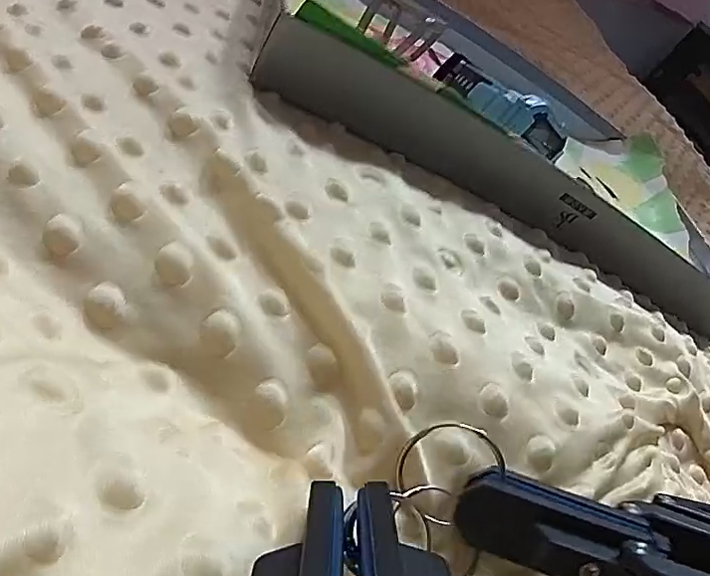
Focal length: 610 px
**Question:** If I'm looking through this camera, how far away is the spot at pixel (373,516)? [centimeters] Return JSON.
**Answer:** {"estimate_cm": 10.3}

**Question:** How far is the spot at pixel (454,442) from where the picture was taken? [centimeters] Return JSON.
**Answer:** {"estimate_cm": 16.5}

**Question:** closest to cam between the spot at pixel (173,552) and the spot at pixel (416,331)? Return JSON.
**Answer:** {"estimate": "spot at pixel (173,552)"}

